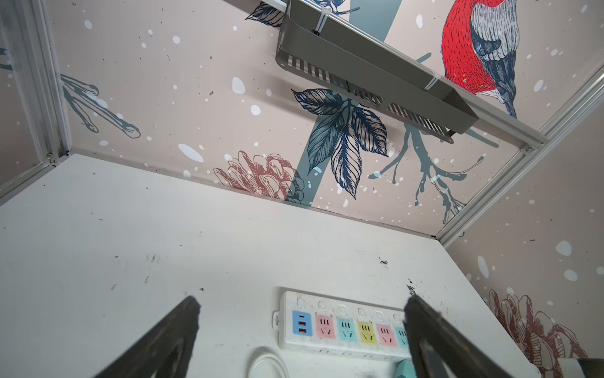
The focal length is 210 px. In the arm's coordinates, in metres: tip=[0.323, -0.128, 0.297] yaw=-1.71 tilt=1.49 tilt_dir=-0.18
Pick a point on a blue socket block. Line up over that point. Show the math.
Blue socket block: pixel (303, 323)
Where the gripper would land: below the picture
Offset right in the picture ≈ 0.112 m
Offset up in the picture ≈ 0.131 m
Picture right, in the arm's axes = (cos(yaw), sin(yaw)) = (cos(-1.71), sin(-1.71)) = (-0.139, -0.990)
Picture up, in the arm's axes = (-sin(yaw), cos(yaw)) = (0.990, -0.139)
Move = offset right × picture right + offset up × picture up = 0.112 × (-0.139, -0.990) + 0.131 × (0.990, -0.139) = (0.114, -0.129) m
Target = tip + move = (0.323, -0.128) + (0.114, -0.129) = (0.437, -0.257) m
Length of the move = √(0.114² + (-0.129)²) = 0.172 m
Lined up before the move (within 0.02 m)? 0.172 ≥ 0.02, so no
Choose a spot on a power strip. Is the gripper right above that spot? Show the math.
Power strip: pixel (321, 324)
Where the gripper would land: below the picture
Offset right in the picture ≈ 0.146 m
Offset up in the picture ≈ 0.135 m
Picture right, in the arm's axes = (cos(yaw), sin(yaw)) = (cos(-1.71), sin(-1.71)) = (-0.139, -0.990)
Picture up, in the arm's axes = (-sin(yaw), cos(yaw)) = (0.990, -0.139)
Move = offset right × picture right + offset up × picture up = 0.146 × (-0.139, -0.990) + 0.135 × (0.990, -0.139) = (0.113, -0.163) m
Target = tip + move = (0.323, -0.128) + (0.113, -0.163) = (0.436, -0.291) m
Length of the move = √(0.113² + (-0.163)²) = 0.198 m
Lined up (within 0.02 m)? 0.198 ≥ 0.02, so no
